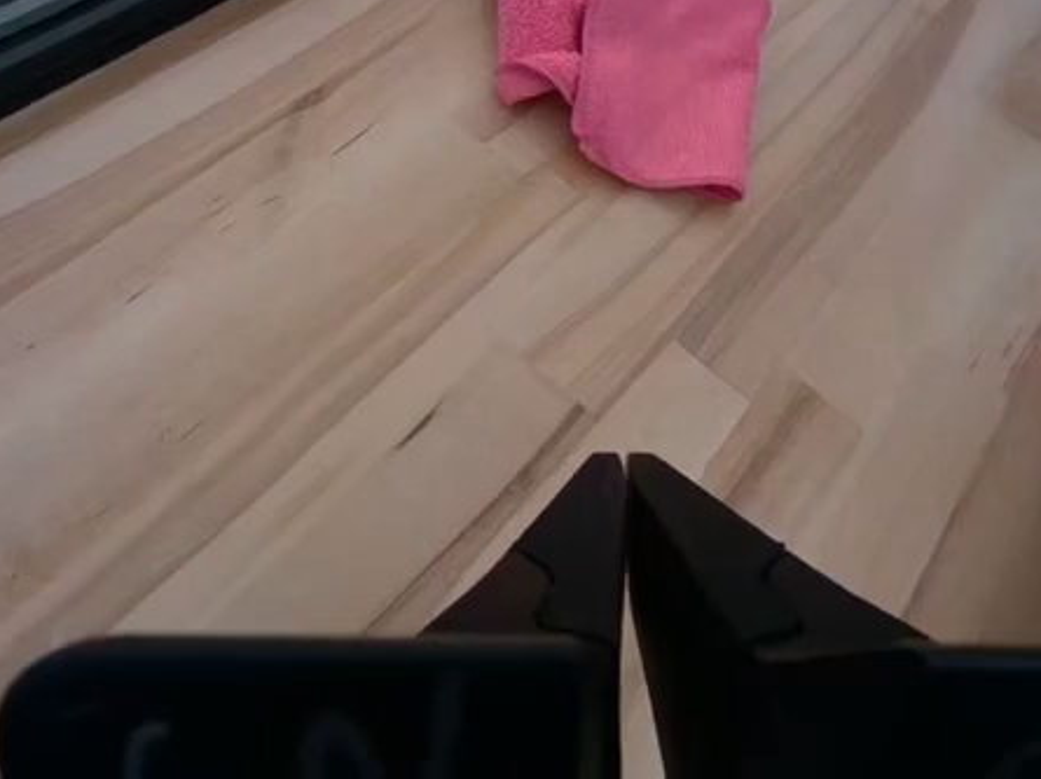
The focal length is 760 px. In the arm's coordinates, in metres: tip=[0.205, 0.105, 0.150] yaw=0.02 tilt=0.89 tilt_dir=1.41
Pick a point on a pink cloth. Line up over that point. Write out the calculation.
Pink cloth: pixel (635, 15)
Going straight down, the gripper lands at: (484, 664)
Offset right in the image ≈ 0.051 m
Offset up in the image ≈ 0.282 m
Image right, in the arm's axes = (cos(yaw), sin(yaw)) = (cos(0.02), sin(0.02)) = (1.000, 0.020)
Image up, in the arm's axes = (-sin(yaw), cos(yaw)) = (-0.020, 1.000)
Move = offset right · image right + offset up · image up = 0.051 · (1.000, 0.020) + 0.282 · (-0.020, 1.000) = (0.045, 0.283) m
Target = tip + move = (0.205, 0.105) + (0.045, 0.283) = (0.250, 0.388) m
Length of the move = √(0.045² + 0.283²) = 0.287 m
Lined up already (within 0.02 m)? 0.287 ≥ 0.02, so no
